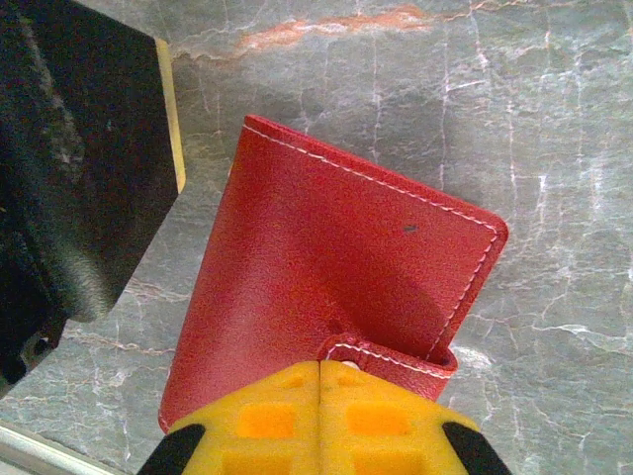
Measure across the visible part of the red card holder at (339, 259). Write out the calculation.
Real size: about 6.9 cm
Edge pixels: (201, 270), (447, 344)
Apparent size = sqrt((447 - 201)^2 + (344 - 270)^2) = 257 px
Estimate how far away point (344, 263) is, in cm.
9.5
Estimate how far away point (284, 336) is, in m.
0.10
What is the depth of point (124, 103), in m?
0.07
